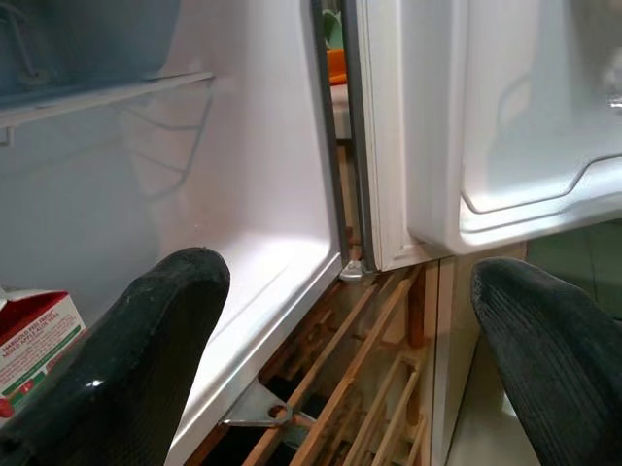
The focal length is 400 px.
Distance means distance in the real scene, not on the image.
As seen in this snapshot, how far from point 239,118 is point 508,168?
254 millimetres

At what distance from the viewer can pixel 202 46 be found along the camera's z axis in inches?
14.83

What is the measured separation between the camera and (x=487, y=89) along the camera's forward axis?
302mm

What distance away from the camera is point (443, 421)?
0.69 m

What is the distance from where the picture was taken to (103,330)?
6.2 cm

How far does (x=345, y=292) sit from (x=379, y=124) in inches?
7.31

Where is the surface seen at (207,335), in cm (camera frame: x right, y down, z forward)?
(-2.5, 2.4, 9.3)

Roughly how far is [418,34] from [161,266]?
0.929 feet

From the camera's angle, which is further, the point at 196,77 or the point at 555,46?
the point at 196,77

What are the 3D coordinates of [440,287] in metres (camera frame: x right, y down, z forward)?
(0.173, 0.077, 0.547)

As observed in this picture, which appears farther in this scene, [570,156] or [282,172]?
[282,172]

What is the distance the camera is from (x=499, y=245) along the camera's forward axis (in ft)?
1.11

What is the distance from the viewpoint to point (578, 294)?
7.1 centimetres

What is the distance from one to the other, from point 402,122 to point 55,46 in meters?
0.41

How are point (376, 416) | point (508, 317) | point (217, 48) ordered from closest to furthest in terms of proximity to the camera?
point (508, 317), point (217, 48), point (376, 416)

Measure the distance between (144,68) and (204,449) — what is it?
0.37m

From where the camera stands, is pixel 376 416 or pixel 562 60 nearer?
pixel 562 60

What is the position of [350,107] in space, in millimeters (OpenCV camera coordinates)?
(30, -108, 341)

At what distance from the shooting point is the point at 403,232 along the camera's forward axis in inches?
14.94

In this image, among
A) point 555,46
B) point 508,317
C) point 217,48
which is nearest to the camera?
point 508,317

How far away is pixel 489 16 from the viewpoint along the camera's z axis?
280mm

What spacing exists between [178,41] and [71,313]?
270 millimetres

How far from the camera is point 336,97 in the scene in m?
0.35
